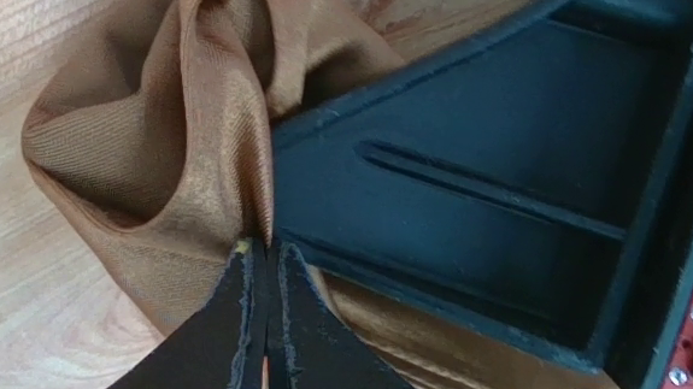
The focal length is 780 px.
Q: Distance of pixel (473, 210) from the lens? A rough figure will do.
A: 15 cm
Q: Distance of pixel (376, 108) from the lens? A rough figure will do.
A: 15 cm
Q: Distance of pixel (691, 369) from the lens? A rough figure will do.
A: 13 cm
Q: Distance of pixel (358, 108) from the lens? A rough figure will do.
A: 14 cm
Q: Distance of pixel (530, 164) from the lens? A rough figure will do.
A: 14 cm
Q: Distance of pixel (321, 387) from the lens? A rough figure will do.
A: 8 cm
